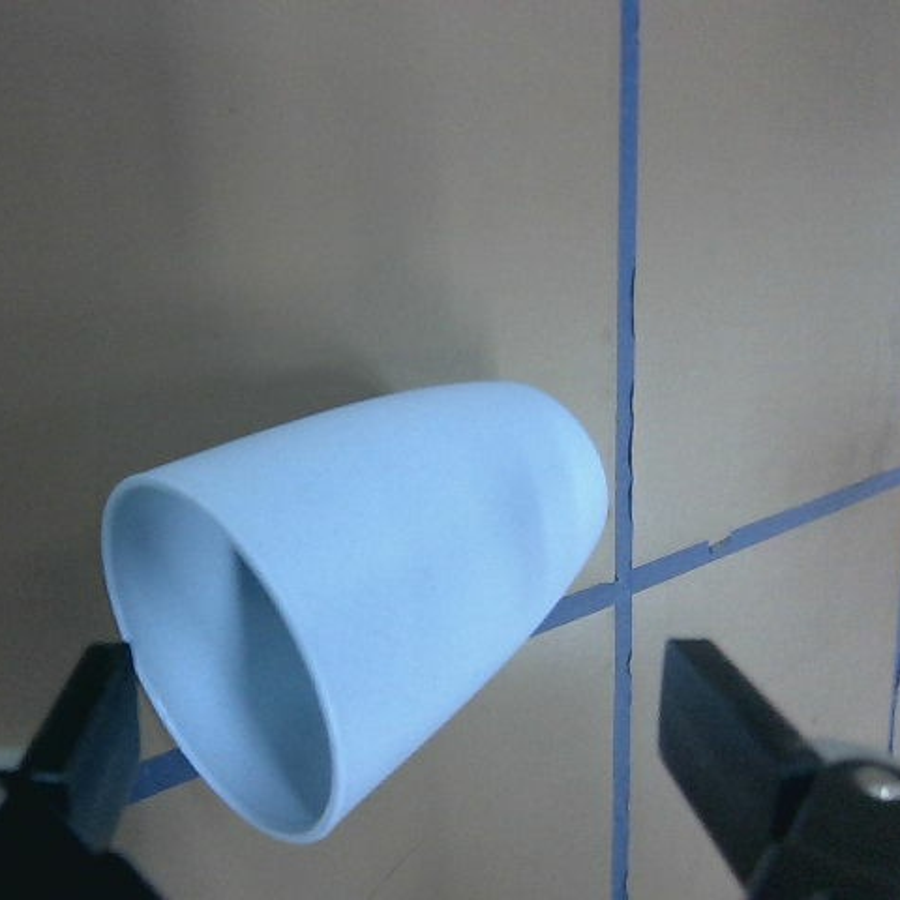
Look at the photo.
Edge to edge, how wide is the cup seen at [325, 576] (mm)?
70mm
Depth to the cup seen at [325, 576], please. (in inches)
5.9in
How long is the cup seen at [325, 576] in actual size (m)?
0.113m
